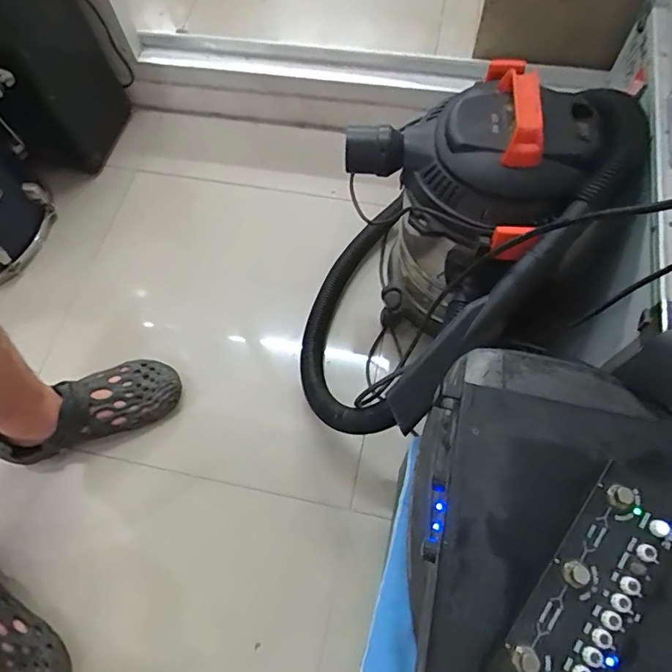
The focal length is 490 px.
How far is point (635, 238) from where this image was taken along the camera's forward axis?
1.818 feet

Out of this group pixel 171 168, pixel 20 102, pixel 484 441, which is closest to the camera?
pixel 484 441

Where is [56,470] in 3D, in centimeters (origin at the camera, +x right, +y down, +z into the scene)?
(-47.0, 22.6, 82.9)

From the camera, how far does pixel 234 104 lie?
1135 millimetres

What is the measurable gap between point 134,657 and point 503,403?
67.1cm

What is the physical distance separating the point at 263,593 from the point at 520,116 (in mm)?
736

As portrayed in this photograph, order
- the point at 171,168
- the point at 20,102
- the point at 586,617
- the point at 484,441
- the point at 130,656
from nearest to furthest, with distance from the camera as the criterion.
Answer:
1. the point at 586,617
2. the point at 484,441
3. the point at 130,656
4. the point at 20,102
5. the point at 171,168

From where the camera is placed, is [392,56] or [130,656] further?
[392,56]

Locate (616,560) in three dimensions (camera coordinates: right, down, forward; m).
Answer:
(0.179, 0.144, 0.316)

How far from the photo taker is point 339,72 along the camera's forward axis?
1.048 metres

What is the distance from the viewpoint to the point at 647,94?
24.25 inches

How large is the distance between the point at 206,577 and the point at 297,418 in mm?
287

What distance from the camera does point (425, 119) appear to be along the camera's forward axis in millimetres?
669

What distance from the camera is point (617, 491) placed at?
0.327 metres

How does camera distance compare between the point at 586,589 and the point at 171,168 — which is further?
the point at 171,168

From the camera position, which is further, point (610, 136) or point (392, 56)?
point (392, 56)

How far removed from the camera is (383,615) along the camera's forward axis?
520 mm

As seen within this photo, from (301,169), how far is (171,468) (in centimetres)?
71.4

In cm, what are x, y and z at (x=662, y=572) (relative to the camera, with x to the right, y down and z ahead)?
(20.9, 15.2, 31.6)

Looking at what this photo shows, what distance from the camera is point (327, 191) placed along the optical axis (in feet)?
3.411

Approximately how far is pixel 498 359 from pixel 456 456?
4.62 inches

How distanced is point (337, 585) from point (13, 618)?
1.507 ft

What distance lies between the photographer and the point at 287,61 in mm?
1062
